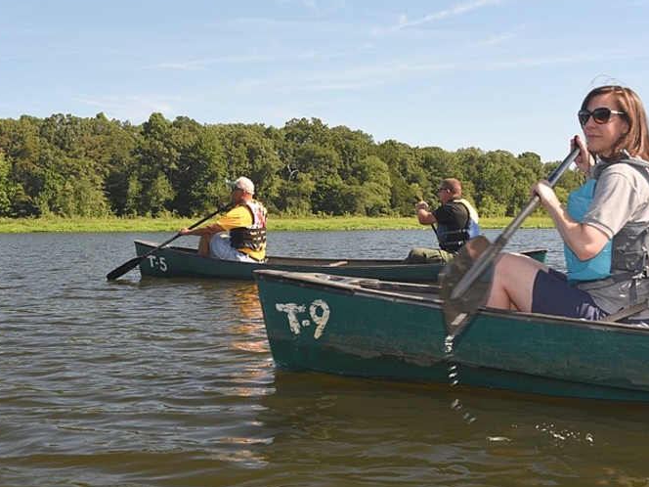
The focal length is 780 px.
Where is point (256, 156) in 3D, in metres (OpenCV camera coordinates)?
(-5.71, -7.28, 66.18)

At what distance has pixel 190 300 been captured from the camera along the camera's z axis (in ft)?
33.3

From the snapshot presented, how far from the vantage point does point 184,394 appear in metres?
4.98

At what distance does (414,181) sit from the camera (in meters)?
78.2

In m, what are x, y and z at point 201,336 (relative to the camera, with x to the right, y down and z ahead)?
(-1.13, 0.86, 7.24)

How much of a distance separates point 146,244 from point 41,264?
467 centimetres

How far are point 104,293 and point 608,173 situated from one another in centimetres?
862

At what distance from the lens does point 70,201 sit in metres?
51.7

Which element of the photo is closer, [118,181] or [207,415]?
[207,415]

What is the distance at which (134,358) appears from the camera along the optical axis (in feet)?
20.2

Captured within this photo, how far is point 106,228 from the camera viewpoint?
45.5 metres

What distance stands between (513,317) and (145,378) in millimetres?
2560

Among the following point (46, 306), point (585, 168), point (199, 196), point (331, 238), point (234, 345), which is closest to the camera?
point (585, 168)

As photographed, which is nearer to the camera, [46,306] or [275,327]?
[275,327]

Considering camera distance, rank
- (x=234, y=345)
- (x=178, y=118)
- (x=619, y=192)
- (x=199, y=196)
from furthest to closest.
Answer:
1. (x=178, y=118)
2. (x=199, y=196)
3. (x=234, y=345)
4. (x=619, y=192)

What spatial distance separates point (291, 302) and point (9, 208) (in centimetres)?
5435

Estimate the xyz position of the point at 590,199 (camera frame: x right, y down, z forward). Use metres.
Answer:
(1.42, -0.24, 4.15)

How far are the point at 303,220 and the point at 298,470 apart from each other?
2077 inches

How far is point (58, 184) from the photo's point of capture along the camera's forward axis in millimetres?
55045

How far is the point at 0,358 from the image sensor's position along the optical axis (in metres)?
6.21

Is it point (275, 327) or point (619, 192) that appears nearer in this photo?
point (619, 192)

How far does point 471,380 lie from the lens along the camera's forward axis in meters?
4.90

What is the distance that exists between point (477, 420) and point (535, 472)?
872 millimetres
